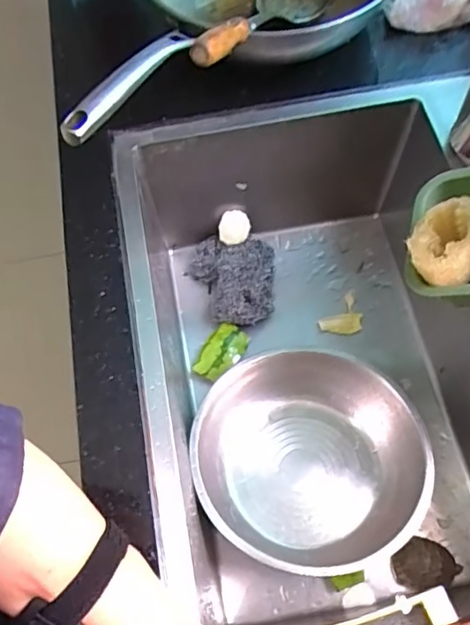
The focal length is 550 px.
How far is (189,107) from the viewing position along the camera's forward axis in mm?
667

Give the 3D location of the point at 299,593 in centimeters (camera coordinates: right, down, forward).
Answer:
(7.5, 32.6, 61.6)

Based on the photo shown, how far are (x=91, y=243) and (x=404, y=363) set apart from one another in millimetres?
580

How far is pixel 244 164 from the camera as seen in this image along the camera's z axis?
72.7 cm

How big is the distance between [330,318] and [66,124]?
44.3 centimetres

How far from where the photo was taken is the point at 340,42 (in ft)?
2.19

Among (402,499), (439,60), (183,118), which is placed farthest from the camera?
(439,60)

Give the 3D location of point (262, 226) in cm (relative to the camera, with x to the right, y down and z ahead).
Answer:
(4.0, -12.8, 83.7)

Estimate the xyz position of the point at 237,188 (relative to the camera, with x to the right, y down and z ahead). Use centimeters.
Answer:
(0.3, -16.8, 76.3)

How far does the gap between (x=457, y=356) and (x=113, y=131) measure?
515 millimetres

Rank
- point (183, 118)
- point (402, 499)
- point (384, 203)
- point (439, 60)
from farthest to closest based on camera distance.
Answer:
point (384, 203) → point (439, 60) → point (183, 118) → point (402, 499)

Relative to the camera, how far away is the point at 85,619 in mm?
306

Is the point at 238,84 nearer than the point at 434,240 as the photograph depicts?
No

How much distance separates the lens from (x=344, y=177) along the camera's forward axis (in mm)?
791

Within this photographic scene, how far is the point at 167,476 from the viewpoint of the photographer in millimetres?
490

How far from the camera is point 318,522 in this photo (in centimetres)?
64.8

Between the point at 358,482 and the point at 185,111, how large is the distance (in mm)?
497

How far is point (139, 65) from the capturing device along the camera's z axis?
564mm

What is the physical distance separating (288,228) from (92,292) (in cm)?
37.5

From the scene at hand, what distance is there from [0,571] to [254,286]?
1.767ft

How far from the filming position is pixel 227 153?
703 millimetres

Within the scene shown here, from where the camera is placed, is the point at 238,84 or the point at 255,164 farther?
the point at 255,164

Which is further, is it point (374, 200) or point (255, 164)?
point (374, 200)
